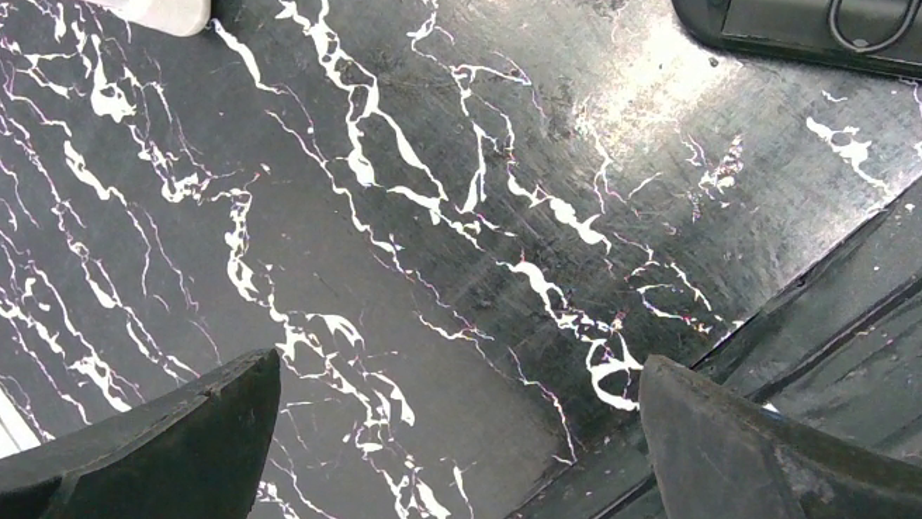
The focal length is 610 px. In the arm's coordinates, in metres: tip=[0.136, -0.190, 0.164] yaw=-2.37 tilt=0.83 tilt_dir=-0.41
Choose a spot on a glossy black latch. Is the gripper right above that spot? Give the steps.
Glossy black latch: at (852, 24)
Where the gripper would land: (582, 294)
Offset right in the image ≈ 0.099 m
Offset up in the image ≈ 0.103 m
Image right, in the arm's axes = (cos(yaw), sin(yaw)) = (cos(-2.37), sin(-2.37)) = (-0.717, -0.697)
Image up, in the arm's axes = (-sin(yaw), cos(yaw)) = (0.697, -0.717)
Move = offset right × image right + offset up × image up = 0.099 × (-0.717, -0.697) + 0.103 × (0.697, -0.717) = (0.001, -0.143) m
Goal = tip + move = (0.136, -0.190) + (0.001, -0.143) = (0.137, -0.333) m
Distance to move = √(0.001² + (-0.143)²) = 0.143 m
Lined up (within 0.02 m)? 0.143 ≥ 0.02, so no
